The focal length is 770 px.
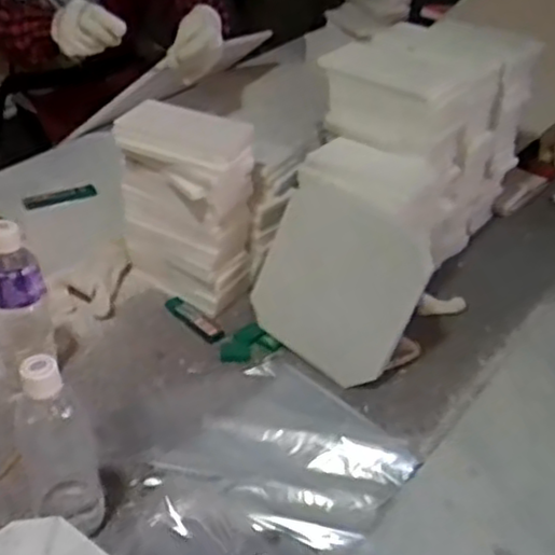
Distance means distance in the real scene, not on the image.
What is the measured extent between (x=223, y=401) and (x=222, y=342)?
114 mm

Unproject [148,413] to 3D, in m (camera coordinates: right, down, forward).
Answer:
(-0.148, 0.156, 0.869)

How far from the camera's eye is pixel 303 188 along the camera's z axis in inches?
38.28

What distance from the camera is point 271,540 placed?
711mm

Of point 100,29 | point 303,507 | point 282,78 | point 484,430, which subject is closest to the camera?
point 303,507

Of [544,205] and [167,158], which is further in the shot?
[544,205]

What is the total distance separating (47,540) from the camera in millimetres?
617

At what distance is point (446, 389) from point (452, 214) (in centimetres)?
25.9

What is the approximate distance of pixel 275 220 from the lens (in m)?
0.994

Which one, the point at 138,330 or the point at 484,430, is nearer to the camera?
the point at 484,430

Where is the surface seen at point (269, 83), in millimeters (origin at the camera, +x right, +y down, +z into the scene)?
(-16, -396, 1592)

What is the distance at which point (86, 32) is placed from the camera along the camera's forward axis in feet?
4.073

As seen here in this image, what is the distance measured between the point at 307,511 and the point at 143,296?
39.7 cm

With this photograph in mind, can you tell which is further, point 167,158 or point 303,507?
point 167,158

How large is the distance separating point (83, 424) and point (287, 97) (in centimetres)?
105.4

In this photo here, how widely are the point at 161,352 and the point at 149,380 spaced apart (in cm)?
5.0

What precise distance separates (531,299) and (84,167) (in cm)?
76.9

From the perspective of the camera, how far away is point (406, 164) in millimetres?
943

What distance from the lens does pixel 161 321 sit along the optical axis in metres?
1.003

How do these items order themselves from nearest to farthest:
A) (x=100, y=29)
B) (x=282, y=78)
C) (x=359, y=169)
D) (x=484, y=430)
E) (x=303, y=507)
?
(x=303, y=507)
(x=484, y=430)
(x=359, y=169)
(x=100, y=29)
(x=282, y=78)

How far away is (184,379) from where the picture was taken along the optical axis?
3.023 feet

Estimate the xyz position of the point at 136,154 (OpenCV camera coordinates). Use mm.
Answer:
(-172, -149, 937)

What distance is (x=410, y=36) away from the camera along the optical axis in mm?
1062
